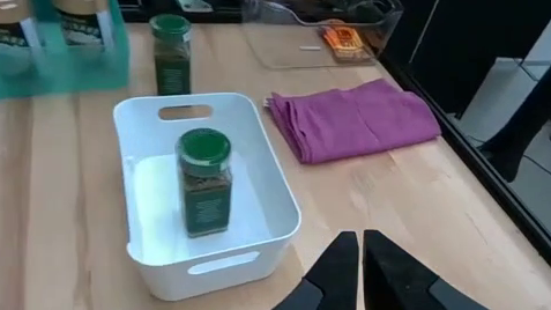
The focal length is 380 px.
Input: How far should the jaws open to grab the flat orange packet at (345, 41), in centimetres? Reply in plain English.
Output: Around 5.2 cm across.
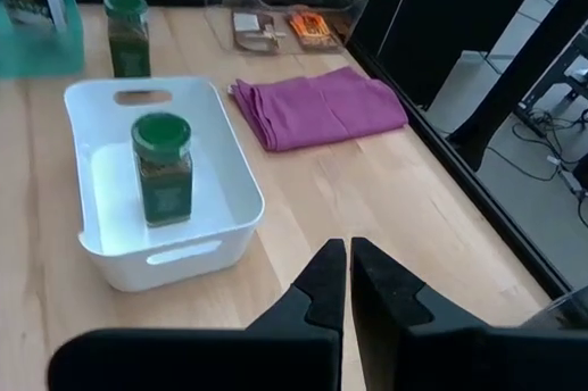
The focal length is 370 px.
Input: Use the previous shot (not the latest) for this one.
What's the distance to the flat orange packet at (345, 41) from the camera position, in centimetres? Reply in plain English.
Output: About 62.3 cm from the camera.
